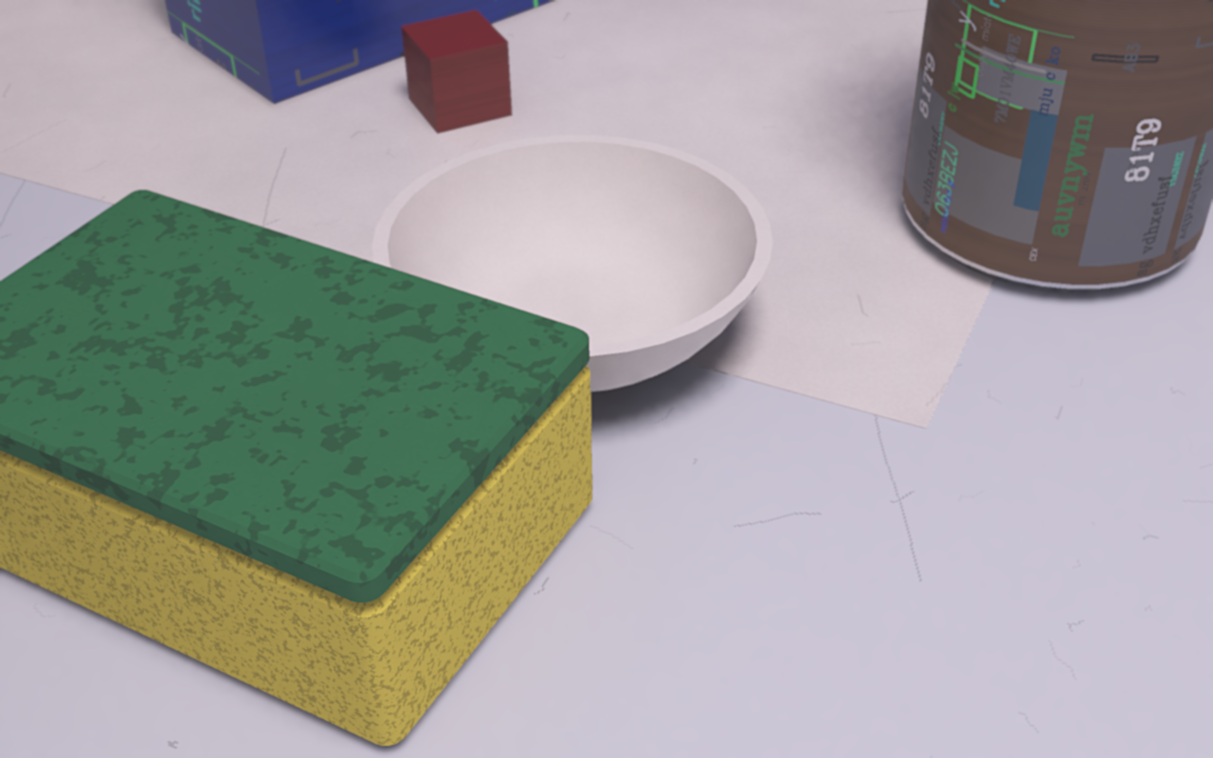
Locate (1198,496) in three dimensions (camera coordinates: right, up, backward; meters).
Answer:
(0.107, -0.021, -0.267)

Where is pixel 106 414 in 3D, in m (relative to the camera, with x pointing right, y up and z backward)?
(-0.077, -0.005, -0.228)

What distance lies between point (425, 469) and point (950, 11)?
15.0cm

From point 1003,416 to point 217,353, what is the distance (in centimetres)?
14.7

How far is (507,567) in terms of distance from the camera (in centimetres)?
24.0

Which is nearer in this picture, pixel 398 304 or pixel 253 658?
pixel 253 658

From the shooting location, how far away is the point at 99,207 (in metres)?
0.347

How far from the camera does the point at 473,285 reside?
1.018 feet

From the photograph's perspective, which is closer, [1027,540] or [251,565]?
[251,565]

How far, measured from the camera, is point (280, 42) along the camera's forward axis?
1.232ft

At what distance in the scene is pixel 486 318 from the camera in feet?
0.808

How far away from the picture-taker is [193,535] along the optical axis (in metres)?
0.217

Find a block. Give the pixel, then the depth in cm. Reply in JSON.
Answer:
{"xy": [457, 70], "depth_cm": 36.4}

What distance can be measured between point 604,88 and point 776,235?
8.1 centimetres

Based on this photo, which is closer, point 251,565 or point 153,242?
point 251,565

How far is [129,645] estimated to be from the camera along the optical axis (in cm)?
24.2

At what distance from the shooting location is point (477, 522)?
0.738 feet

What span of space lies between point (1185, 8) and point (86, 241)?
0.204 meters
